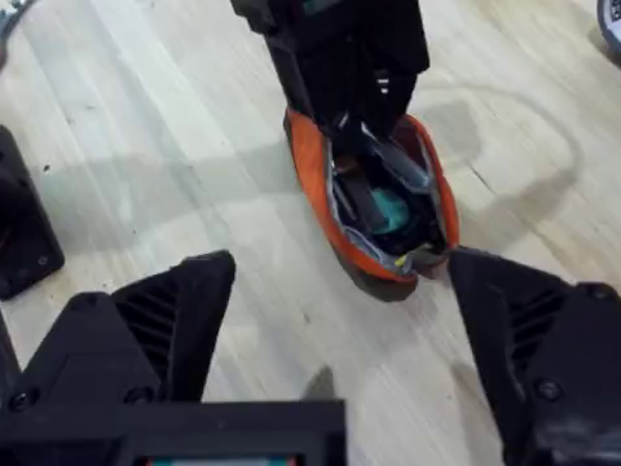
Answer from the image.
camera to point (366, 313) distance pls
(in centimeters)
41.2 cm.
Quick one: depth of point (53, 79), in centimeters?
57.3 cm.
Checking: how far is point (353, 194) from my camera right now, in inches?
16.5 in.
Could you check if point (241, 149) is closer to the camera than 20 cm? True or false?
False.
